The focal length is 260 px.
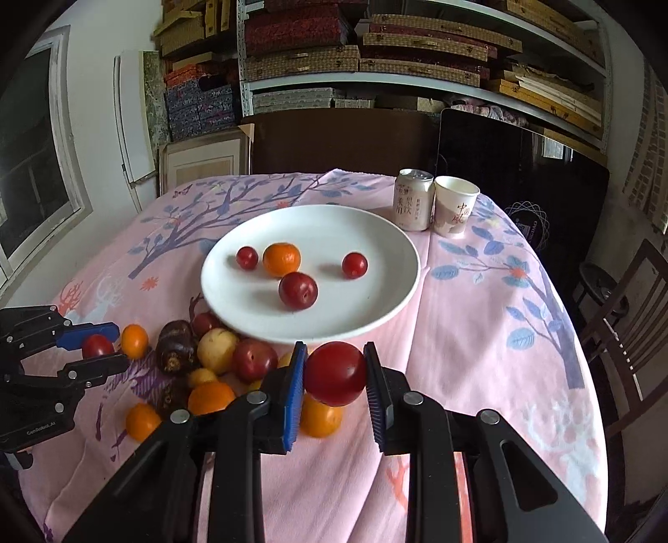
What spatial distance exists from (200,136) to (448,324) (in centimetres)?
143.5

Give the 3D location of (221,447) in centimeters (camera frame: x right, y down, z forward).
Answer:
(-3.1, 4.4, 5.4)

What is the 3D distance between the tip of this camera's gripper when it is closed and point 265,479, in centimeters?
12.1

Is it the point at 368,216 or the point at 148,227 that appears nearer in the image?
the point at 368,216

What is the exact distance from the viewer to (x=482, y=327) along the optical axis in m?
0.24

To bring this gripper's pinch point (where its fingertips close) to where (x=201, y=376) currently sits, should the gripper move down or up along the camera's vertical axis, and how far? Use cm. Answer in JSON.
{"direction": "down", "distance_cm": 4.1}

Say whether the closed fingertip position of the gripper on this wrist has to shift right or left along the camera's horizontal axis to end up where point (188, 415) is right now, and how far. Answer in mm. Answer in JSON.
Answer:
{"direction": "left", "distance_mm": 50}

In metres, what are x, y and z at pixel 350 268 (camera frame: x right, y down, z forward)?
(0.016, -0.018, 0.290)

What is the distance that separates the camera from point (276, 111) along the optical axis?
1015 millimetres

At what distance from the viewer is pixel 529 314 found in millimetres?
239

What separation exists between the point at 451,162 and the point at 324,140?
1.869 feet

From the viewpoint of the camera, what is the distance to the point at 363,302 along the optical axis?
27.3cm

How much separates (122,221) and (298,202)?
1.29 m

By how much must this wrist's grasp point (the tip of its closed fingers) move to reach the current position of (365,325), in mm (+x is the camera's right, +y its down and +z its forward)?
(24, -1, 92)

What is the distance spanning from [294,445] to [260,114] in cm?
130.8

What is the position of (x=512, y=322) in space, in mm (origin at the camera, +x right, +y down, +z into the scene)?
(196, 41, 235)

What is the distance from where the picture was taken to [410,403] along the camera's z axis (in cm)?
7.7

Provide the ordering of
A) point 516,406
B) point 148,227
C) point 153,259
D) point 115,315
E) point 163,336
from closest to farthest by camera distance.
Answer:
point 516,406 < point 163,336 < point 115,315 < point 153,259 < point 148,227

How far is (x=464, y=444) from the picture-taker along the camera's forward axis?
6.3 centimetres

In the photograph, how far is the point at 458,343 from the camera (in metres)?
0.23

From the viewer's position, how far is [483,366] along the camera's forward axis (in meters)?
0.20

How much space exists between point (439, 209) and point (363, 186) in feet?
0.70

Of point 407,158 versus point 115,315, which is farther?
point 407,158

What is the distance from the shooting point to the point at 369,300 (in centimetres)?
27.5

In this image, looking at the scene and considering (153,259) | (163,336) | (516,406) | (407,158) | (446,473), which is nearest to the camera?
(446,473)

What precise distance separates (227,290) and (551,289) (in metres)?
0.42

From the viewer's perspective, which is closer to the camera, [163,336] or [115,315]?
[163,336]
